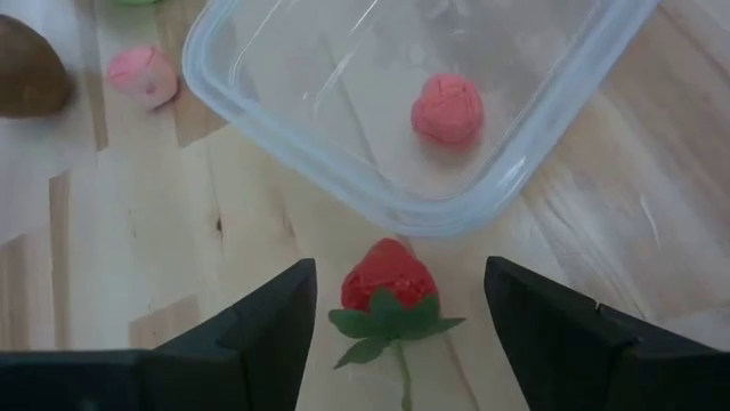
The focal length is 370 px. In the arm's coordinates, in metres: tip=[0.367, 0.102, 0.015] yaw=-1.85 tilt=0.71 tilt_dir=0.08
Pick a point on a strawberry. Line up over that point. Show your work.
Strawberry: at (388, 277)
Where the gripper would land: (407, 273)
Gap right in the picture ≈ -0.006 m
Gap up in the picture ≈ -0.002 m
Picture right, in the arm's axes = (cos(yaw), sin(yaw)) = (cos(-1.85), sin(-1.85)) = (-0.276, -0.961)
Picture up, in the arm's axes = (-sin(yaw), cos(yaw)) = (0.961, -0.276)
Move = gap right * picture right + gap up * picture up = -0.006 * (-0.276, -0.961) + (-0.002) * (0.961, -0.276) = (0.000, 0.006) m
Goal = tip + move = (0.367, 0.102) + (0.000, 0.006) = (0.367, 0.108) m
Distance to move = sqrt(0.000^2 + 0.006^2) = 0.006 m
Lined up to begin with (within 0.02 m)? 0.006 < 0.02, so yes
